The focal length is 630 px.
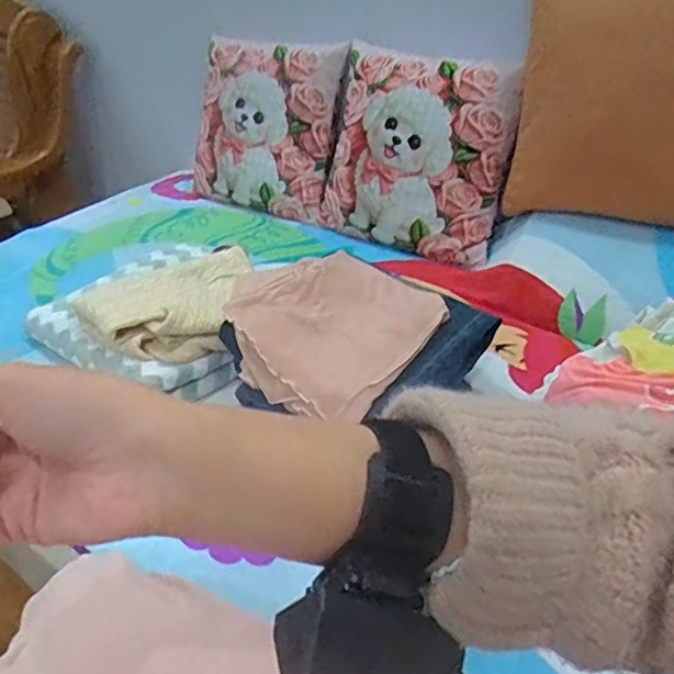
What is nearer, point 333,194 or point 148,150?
point 333,194

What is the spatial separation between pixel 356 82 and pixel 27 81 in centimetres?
97.3

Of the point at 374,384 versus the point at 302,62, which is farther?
the point at 302,62

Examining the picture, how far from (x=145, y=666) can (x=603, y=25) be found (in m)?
0.913

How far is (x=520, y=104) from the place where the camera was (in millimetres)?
953

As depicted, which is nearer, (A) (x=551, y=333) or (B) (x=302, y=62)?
(A) (x=551, y=333)

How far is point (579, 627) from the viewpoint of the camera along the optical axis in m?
0.250

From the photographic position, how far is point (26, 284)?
1.152 metres

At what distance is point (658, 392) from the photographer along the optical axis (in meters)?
0.700

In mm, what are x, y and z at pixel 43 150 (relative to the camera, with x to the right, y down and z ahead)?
(-789, -500, 1697)

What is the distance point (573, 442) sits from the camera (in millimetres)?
256

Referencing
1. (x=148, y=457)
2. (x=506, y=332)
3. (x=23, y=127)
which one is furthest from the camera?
(x=23, y=127)

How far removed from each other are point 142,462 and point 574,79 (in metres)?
1.009

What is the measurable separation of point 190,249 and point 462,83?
0.520 meters

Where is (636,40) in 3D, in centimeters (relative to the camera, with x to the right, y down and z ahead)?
(37.6, -37.3, 79.3)

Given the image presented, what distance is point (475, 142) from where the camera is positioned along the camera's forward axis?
1004 millimetres

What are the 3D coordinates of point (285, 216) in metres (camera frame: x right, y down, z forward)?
(-0.105, -0.248, 1.304)

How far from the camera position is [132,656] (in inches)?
20.56

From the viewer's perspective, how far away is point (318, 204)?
1.274 m

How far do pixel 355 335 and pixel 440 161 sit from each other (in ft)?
1.422

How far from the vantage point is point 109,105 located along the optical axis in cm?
172.2

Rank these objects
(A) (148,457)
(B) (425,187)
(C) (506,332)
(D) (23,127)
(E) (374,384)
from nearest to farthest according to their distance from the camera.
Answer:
1. (A) (148,457)
2. (E) (374,384)
3. (C) (506,332)
4. (B) (425,187)
5. (D) (23,127)
